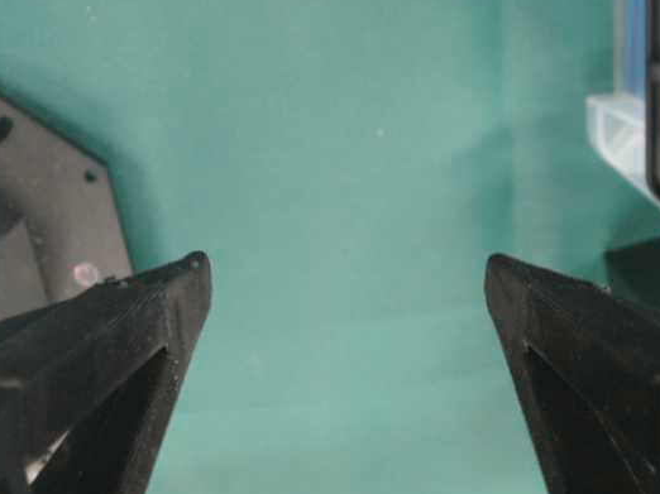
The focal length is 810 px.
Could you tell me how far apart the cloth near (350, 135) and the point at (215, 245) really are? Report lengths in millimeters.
80
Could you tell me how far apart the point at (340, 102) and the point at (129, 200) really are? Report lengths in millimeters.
104
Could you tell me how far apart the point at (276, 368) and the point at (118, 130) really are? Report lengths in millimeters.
137
